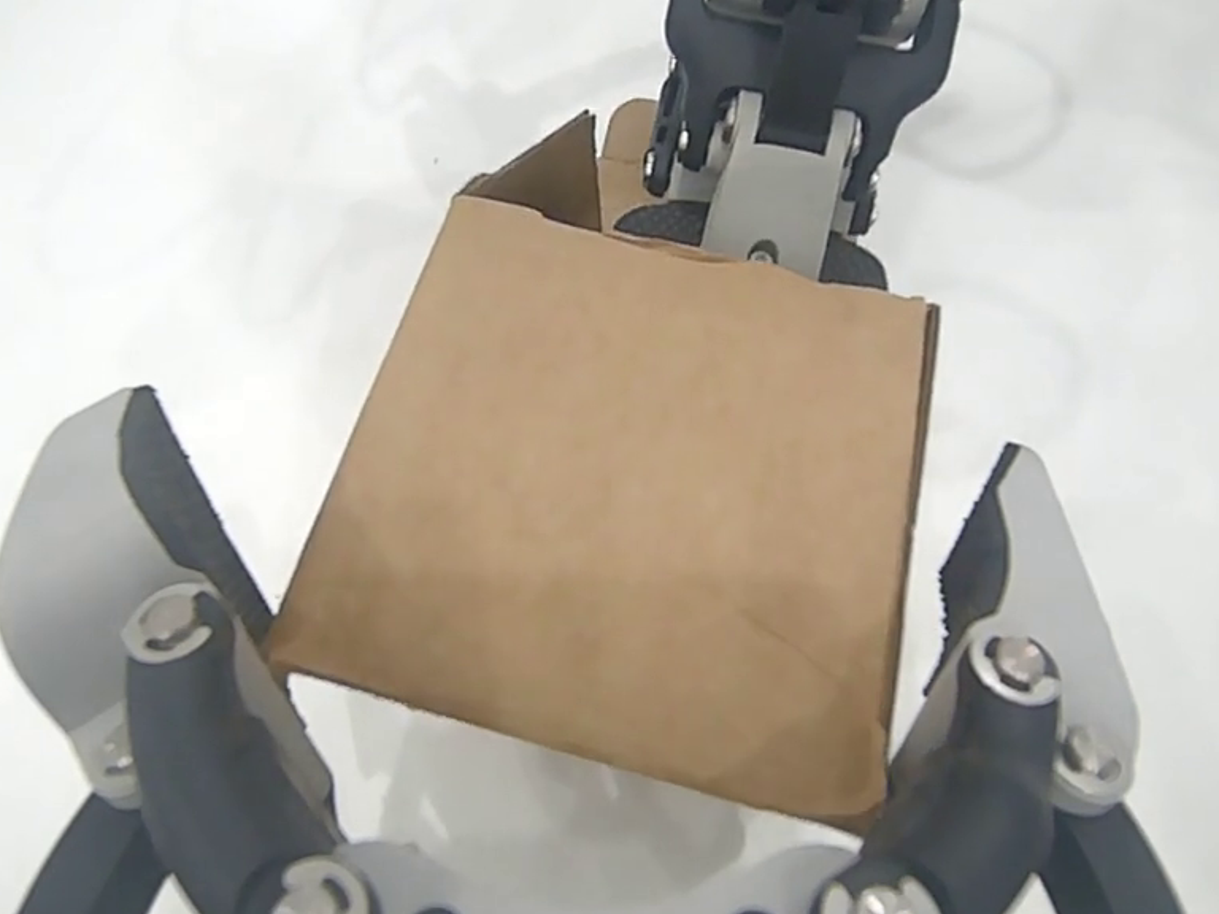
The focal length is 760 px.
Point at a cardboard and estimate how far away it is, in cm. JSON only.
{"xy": [618, 519], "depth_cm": 10.8}
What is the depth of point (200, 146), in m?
0.242
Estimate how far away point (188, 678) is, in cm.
7.1
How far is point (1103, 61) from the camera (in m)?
0.256
